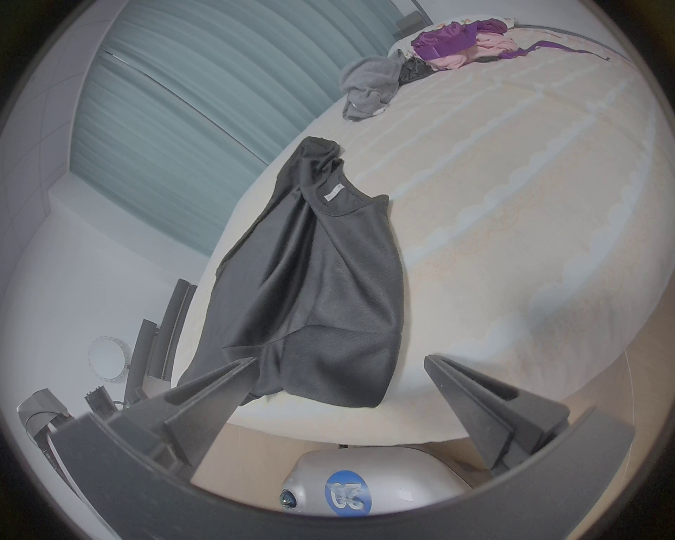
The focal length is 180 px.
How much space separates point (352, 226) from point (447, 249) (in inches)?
3.54

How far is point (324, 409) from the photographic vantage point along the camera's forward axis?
0.119 m

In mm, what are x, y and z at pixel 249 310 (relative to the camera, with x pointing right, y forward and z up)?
(-87, 169, -39)

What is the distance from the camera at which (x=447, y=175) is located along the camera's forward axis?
0.138 metres

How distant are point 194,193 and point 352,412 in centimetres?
225.5

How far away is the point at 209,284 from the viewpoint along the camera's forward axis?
592mm

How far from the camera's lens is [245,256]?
1.269 ft

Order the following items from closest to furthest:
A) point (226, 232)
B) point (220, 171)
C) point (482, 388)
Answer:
1. point (482, 388)
2. point (226, 232)
3. point (220, 171)

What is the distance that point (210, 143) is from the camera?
118.5 centimetres

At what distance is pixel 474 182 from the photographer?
0.384ft

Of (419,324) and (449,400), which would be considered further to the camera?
(419,324)

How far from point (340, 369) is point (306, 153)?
371 mm

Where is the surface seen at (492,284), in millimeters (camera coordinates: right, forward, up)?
(90, 85, -8)

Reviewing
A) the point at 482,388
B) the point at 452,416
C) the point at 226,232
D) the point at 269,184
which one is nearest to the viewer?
the point at 482,388

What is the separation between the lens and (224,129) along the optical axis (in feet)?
3.709

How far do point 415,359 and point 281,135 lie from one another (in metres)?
1.737

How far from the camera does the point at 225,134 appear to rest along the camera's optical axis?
3.821 ft

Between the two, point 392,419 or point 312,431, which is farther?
point 312,431

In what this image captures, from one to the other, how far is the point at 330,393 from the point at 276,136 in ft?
5.735

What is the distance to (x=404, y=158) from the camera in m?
0.189

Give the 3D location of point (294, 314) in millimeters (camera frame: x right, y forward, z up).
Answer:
(-42, 176, -43)

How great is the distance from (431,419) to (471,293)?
7.6 centimetres

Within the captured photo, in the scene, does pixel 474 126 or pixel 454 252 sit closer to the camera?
pixel 454 252
